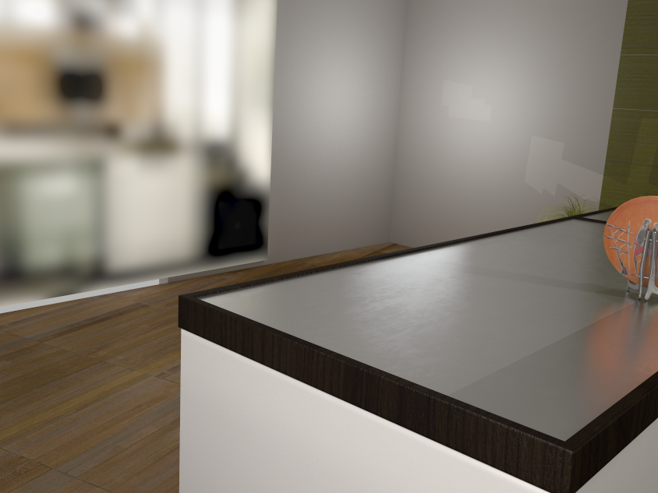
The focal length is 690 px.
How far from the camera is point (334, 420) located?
2.97 feet

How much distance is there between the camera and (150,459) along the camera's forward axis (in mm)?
2771

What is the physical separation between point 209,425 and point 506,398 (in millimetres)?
508

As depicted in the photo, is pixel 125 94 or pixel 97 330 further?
pixel 125 94

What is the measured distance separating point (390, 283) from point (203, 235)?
4.25 m

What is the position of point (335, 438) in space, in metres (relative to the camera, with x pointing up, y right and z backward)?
(-0.25, 0.01, -0.91)

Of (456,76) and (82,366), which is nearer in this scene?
(82,366)

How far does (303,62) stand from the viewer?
19.1 ft

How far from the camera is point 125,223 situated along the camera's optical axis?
16.0ft

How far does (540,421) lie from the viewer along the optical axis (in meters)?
0.74

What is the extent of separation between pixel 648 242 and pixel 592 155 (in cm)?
471

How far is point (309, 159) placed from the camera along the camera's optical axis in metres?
6.10

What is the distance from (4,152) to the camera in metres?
4.19

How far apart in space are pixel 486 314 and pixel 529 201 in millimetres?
5168

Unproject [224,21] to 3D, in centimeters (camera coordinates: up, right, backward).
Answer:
(167, -77, -515)

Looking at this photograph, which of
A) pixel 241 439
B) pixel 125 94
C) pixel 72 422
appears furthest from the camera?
pixel 125 94

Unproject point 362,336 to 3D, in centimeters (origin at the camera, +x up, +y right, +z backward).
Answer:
(-13, 5, -98)

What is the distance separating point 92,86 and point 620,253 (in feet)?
13.0

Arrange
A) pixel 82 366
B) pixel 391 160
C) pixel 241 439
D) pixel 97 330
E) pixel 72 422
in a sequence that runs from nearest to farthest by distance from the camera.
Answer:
1. pixel 241 439
2. pixel 72 422
3. pixel 82 366
4. pixel 97 330
5. pixel 391 160

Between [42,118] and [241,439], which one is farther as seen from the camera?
[42,118]

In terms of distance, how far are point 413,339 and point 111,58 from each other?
4132 mm

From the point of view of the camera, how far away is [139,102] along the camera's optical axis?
15.6 ft

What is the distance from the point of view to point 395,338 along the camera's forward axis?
3.21 feet
